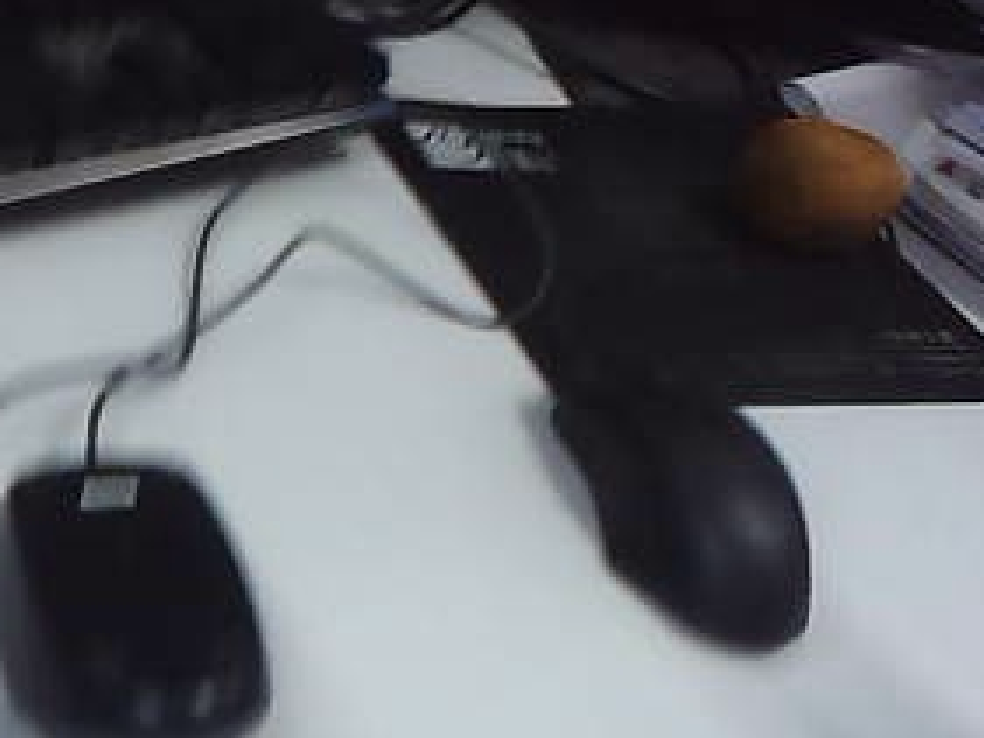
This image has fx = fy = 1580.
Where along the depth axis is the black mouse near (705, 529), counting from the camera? Around 471 mm
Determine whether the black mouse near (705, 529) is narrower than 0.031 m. No
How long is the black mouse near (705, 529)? Around 85 mm
